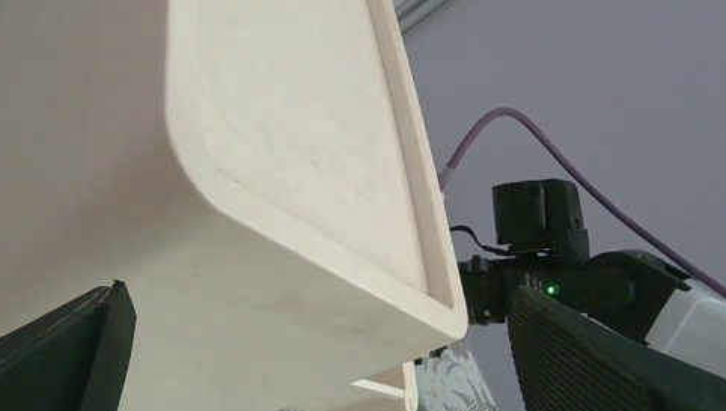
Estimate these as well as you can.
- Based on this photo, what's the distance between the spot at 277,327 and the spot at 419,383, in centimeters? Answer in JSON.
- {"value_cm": 48.0}
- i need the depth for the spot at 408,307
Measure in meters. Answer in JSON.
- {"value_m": 0.264}
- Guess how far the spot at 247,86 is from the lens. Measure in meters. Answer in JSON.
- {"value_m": 0.277}
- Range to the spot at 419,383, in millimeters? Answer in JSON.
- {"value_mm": 704}
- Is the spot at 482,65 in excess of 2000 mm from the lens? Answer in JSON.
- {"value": false}
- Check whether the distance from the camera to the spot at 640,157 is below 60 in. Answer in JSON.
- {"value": true}
